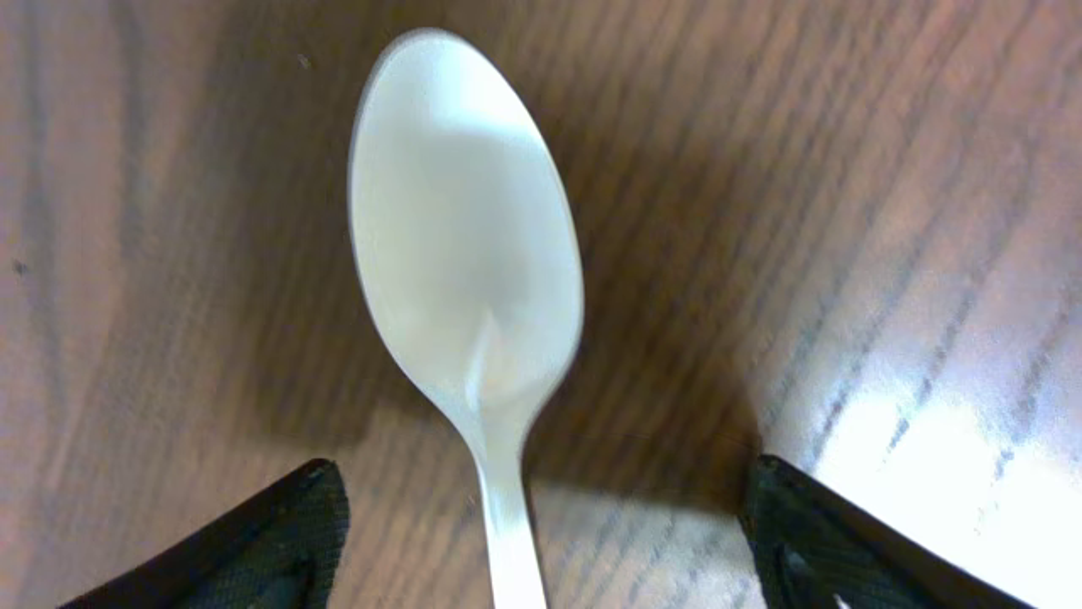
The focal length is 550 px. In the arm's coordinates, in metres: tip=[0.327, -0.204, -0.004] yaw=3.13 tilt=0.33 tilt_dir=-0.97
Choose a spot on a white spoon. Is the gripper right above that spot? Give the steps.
White spoon: pixel (460, 213)
Spot straight below the gripper: (544, 479)
Error right in the image ≈ -0.014 m
Error up in the image ≈ 0.049 m
Image right, in the arm's axes = (cos(yaw), sin(yaw)) = (cos(3.13), sin(3.13)) = (-1.000, 0.012)
Image up, in the arm's axes = (-sin(yaw), cos(yaw)) = (-0.012, -1.000)
Move = error right × image right + error up × image up = -0.014 × (-1.000, 0.012) + 0.049 × (-0.012, -1.000) = (0.013, -0.049) m
New position = tip + move = (0.327, -0.204) + (0.013, -0.049) = (0.340, -0.253) m
Length of the move = √(0.013² + (-0.049)²) = 0.051 m
Lined up (within 0.02 m)? 0.051 ≥ 0.02, so no
